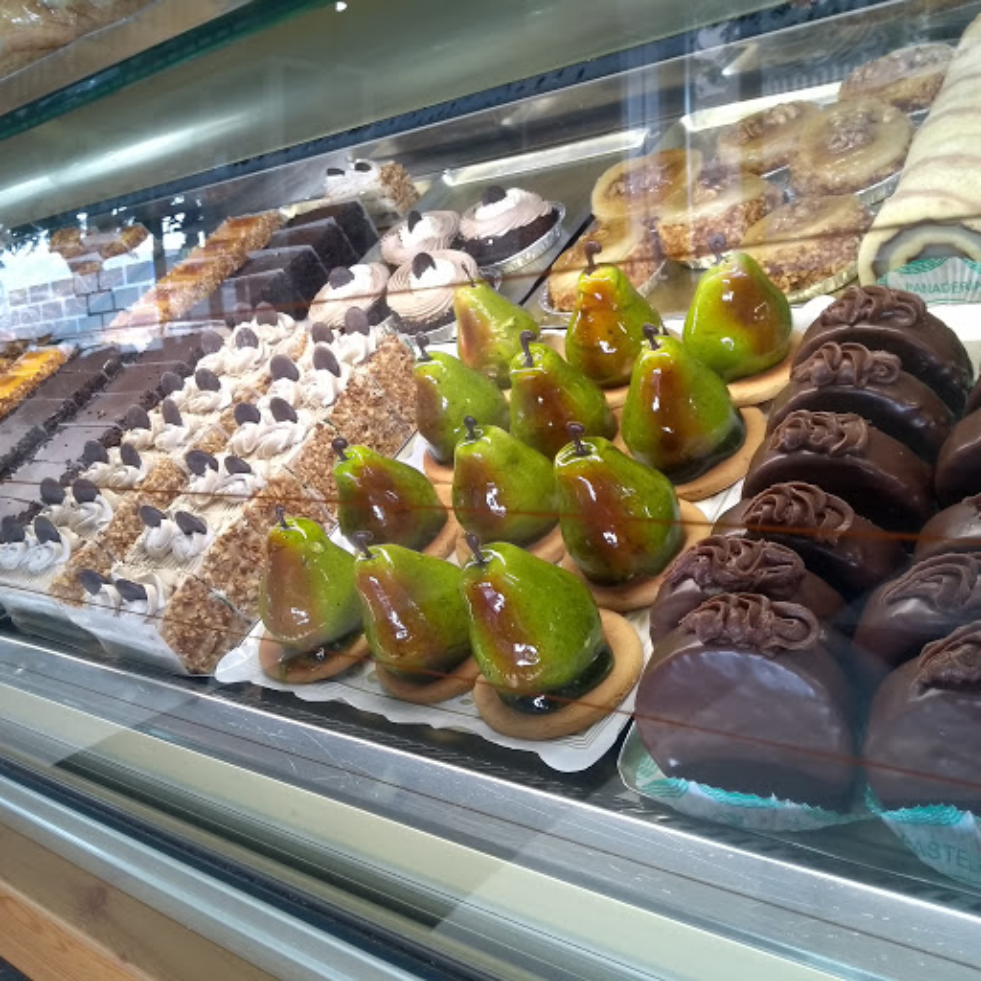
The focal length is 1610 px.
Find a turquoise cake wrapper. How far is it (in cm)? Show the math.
Position in the image: (725, 799)
Edges: (619, 769), (870, 817)
Span in the image = sqrt((870 - 619)^2 + (817 - 769)^2) = 256 px
Actual span ≈ 8.8 cm
Distance from the camera = focal length * actual span / span in the image = 1610 * 8.8 / 256 = 55.3 cm
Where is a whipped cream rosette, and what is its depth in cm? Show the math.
Position in the image: (430, 290)
Edges: (397, 324), (464, 253)
Span in the image = sqrt((464 - 397)^2 + (324 - 253)^2) = 98 px
Actual span ≈ 5.8 cm
Distance from the camera = focal length * actual span / span in the image = 1610 * 5.8 / 98 = 95.3 cm
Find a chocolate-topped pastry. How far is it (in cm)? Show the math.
Position in the image: (750, 704)
Edges: (661, 640), (855, 776)
Span in the image = sqrt((855 - 661)^2 + (776 - 640)^2) = 237 px
Actual span ≈ 7.8 cm
Distance from the camera = focal length * actual span / span in the image = 1610 * 7.8 / 237 = 53.0 cm
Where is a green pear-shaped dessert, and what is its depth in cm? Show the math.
Position in the image: (412, 614)
Edges: (366, 535), (449, 696)
Span in the image = sqrt((449 - 366)^2 + (696 - 535)^2) = 181 px
Actual span ≈ 7.5 cm
Distance from the camera = focal length * actual span / span in the image = 1610 * 7.5 / 181 = 66.7 cm
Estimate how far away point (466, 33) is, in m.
0.586
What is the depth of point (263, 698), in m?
0.732
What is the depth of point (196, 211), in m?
1.162
